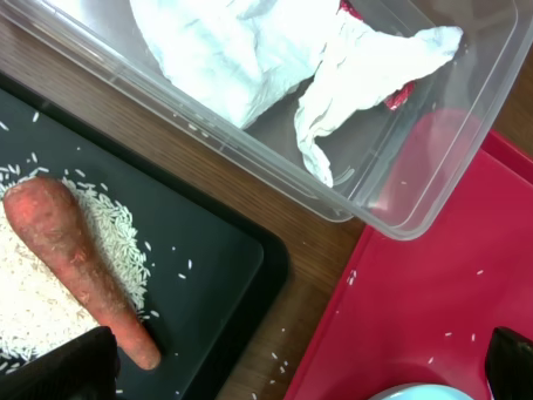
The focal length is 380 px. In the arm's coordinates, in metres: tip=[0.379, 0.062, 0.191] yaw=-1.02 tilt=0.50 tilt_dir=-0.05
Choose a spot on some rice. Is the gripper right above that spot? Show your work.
Rice: at (21, 312)
Going straight down, the gripper lands at: (224, 244)
Error right in the picture: about -0.133 m
Error up in the picture: about -0.040 m
Picture right, in the arm's axes = (cos(yaw), sin(yaw)) = (cos(-1.02), sin(-1.02)) = (0.523, -0.852)
Picture up, in the arm's axes = (-sin(yaw), cos(yaw)) = (0.852, 0.523)
Move = error right * picture right + error up * picture up = -0.133 * (0.523, -0.852) + (-0.040) * (0.852, 0.523) = (-0.104, 0.092) m
Target = tip + move = (0.379, 0.062) + (-0.104, 0.092) = (0.275, 0.154) m
Length of the move = sqrt((-0.104)^2 + 0.092^2) = 0.139 m
Lined up (within 0.02 m)? 0.139 >= 0.02, so no
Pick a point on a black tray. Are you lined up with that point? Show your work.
Black tray: at (212, 305)
Going straight down, the gripper lands at: (224, 244)
Error right in the picture: about -0.009 m
Error up in the picture: about -0.046 m
Picture right, in the arm's axes = (cos(yaw), sin(yaw)) = (cos(-1.02), sin(-1.02)) = (0.523, -0.852)
Picture up, in the arm's axes = (-sin(yaw), cos(yaw)) = (0.852, 0.523)
Move = error right * picture right + error up * picture up = -0.009 * (0.523, -0.852) + (-0.046) * (0.852, 0.523) = (-0.044, -0.016) m
Target = tip + move = (0.379, 0.062) + (-0.044, -0.016) = (0.335, 0.046) m
Length of the move = sqrt((-0.044)^2 + (-0.016)^2) = 0.047 m
Lined up (within 0.02 m)? 0.047 >= 0.02, so no
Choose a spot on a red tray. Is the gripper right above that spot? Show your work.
Red tray: at (513, 264)
Going straight down, the gripper lands at: (224, 244)
Error right in the picture: about 0.279 m
Error up in the picture: about -0.029 m
Picture right, in the arm's axes = (cos(yaw), sin(yaw)) = (cos(-1.02), sin(-1.02)) = (0.523, -0.852)
Picture up, in the arm's axes = (-sin(yaw), cos(yaw)) = (0.852, 0.523)
Move = error right * picture right + error up * picture up = 0.279 * (0.523, -0.852) + (-0.029) * (0.852, 0.523) = (0.121, -0.253) m
Target = tip + move = (0.379, 0.062) + (0.121, -0.253) = (0.500, -0.191) m
Length of the move = sqrt(0.121^2 + (-0.253)^2) = 0.280 m
Lined up (within 0.02 m)? 0.280 >= 0.02, so no
